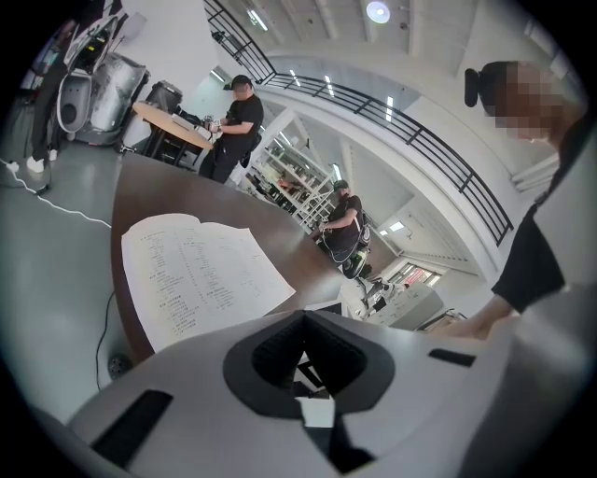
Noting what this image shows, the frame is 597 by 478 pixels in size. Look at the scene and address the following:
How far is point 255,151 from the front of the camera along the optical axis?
9.818 feet

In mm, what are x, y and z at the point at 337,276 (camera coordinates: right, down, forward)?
(274, 258, 955)

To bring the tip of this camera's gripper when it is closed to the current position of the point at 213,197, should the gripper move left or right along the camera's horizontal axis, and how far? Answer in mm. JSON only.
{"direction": "left", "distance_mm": 346}

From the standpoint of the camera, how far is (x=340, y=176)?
14.469 ft

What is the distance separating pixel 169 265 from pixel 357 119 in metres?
3.156

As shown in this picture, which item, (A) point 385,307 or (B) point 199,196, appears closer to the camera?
(B) point 199,196

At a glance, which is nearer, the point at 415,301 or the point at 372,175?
the point at 415,301

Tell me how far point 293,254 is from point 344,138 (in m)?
2.758

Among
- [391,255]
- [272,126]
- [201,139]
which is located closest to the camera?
[201,139]

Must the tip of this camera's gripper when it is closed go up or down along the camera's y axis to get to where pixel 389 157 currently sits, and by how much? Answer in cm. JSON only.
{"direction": "up", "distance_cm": 141.1}

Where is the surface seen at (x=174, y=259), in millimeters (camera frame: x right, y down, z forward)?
(-203, 31, 188)

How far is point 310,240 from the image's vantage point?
1.189 meters

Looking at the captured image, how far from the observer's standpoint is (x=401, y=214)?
3229mm

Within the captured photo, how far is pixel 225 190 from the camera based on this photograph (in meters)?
0.629

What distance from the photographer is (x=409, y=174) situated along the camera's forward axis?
1755 millimetres

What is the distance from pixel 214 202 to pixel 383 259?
5.923 m

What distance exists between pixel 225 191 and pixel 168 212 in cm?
38.0

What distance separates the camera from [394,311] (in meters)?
2.437

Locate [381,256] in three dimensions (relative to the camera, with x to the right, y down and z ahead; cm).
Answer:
(329.9, 63.2, 505.6)

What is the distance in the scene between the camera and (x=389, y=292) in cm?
317.2

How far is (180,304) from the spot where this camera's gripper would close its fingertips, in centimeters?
17.7

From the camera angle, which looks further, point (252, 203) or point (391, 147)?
point (391, 147)

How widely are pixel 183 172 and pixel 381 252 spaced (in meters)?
5.990

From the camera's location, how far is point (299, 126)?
354.4 cm

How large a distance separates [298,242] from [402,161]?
7.519 feet

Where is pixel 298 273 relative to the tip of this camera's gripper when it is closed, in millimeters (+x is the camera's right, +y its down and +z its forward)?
(-5, 82, 458)

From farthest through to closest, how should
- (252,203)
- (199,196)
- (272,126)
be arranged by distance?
(272,126), (252,203), (199,196)
